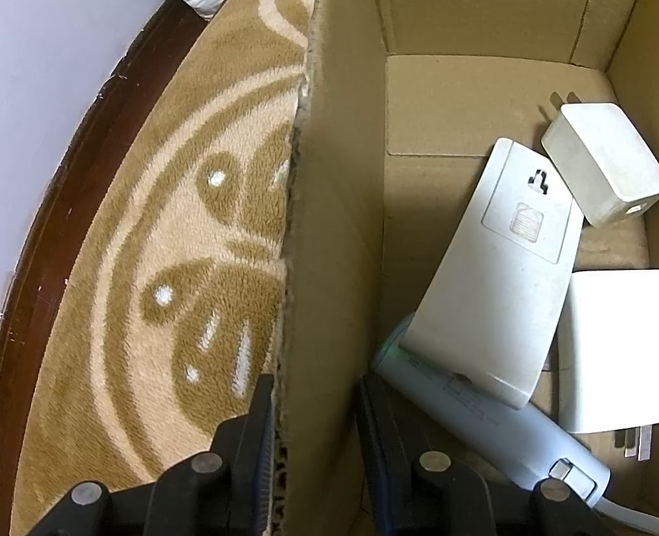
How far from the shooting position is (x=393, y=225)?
0.18m

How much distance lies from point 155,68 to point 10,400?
3.271ft

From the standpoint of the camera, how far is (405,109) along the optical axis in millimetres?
192

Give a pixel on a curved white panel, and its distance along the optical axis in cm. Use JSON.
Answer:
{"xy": [504, 283], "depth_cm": 13.1}

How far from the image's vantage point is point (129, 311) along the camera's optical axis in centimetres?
22.1

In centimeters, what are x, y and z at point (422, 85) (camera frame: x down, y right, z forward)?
(-9.8, 5.0, 19.3)

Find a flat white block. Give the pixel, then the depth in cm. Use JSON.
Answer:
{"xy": [623, 347], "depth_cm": 11.8}

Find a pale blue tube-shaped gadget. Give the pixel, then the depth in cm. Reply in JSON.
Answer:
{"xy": [489, 424], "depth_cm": 12.5}

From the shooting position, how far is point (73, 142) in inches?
32.74

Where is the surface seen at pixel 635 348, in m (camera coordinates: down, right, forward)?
(0.029, 0.116, 0.116)

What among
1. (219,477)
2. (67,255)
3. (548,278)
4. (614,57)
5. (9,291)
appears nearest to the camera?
(219,477)

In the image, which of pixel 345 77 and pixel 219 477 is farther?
pixel 345 77

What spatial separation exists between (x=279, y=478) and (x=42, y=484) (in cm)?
27.2

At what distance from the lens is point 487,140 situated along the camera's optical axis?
176mm

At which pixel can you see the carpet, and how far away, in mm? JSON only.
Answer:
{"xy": [167, 223], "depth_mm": 230}

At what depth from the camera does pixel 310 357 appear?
83mm

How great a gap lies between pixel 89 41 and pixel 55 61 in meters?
0.11

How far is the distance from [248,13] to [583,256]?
30.5 centimetres

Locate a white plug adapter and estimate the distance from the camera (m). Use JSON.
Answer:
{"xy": [607, 162], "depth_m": 0.127}

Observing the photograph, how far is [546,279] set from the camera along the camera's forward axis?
5.12 inches

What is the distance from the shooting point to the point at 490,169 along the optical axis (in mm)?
153

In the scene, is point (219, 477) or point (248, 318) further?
point (248, 318)

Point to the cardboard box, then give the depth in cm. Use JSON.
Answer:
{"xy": [322, 263], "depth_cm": 9.0}
